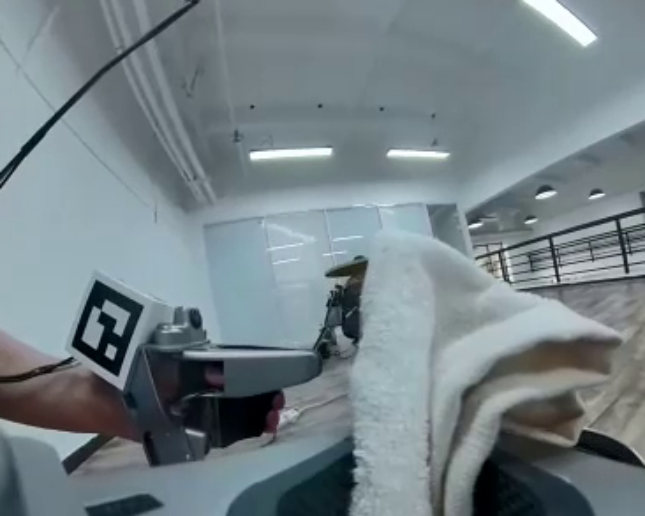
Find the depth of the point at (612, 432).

The distance from the camera to the point at (612, 432) is 34 cm.

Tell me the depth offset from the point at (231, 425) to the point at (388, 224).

The depth of the point at (388, 224) minus the depth of the point at (231, 425) comes out to 502 cm.

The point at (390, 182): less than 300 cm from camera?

no

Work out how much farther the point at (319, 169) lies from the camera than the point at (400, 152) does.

Relative to the point at (400, 152), the point at (319, 169) is further back by 105 cm.

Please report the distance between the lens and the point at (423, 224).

From the lens, the point at (423, 224) is about 534 cm away.

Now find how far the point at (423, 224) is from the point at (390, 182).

The point at (423, 224) lies at a distance from the point at (390, 182) of about 114 cm.

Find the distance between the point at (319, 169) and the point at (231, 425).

The distance separating the point at (319, 169) and the point at (231, 425) is roughly 534 cm.

